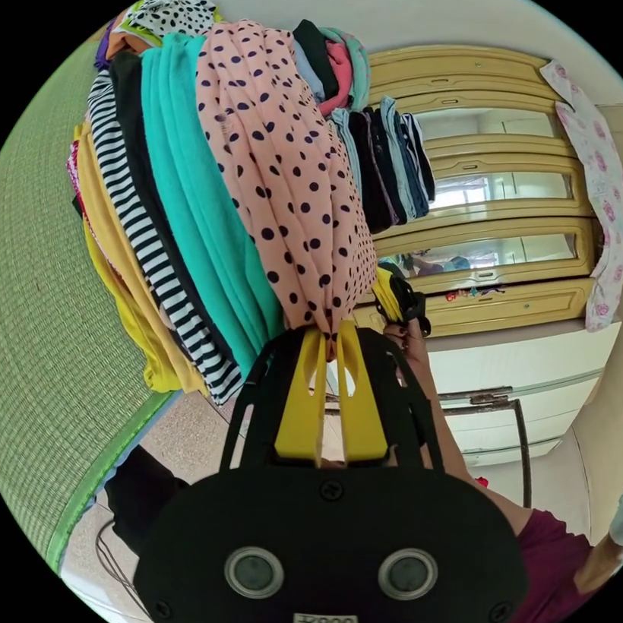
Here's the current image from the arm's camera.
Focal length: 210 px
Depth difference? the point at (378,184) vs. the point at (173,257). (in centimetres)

57.3 cm

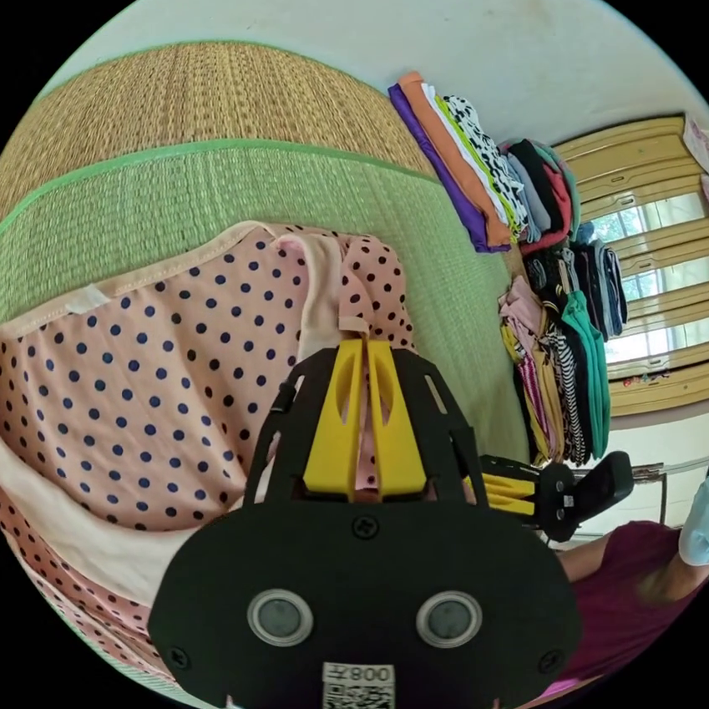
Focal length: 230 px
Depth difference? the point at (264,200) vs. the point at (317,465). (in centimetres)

12.8 cm

